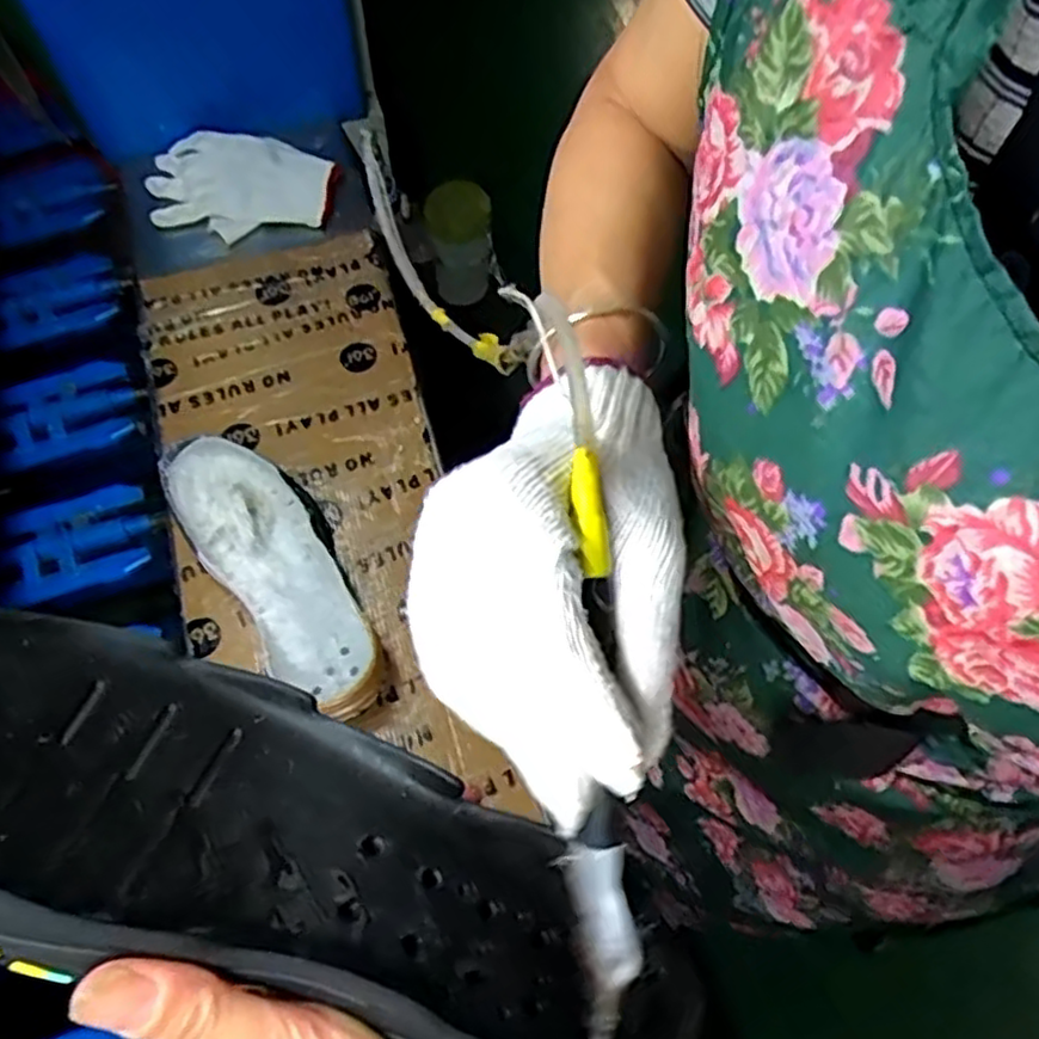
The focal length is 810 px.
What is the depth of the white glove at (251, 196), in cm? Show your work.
Edge pixels: (146, 177), (326, 211)
Actual size ≈ 19.5 cm
Size in pixels = √((326 - 146)² + (211 - 177)²) = 183 px
Distance from the camera = focal length × actual size / size in pixels = 810 × 19.5 / 183 = 86.3 cm
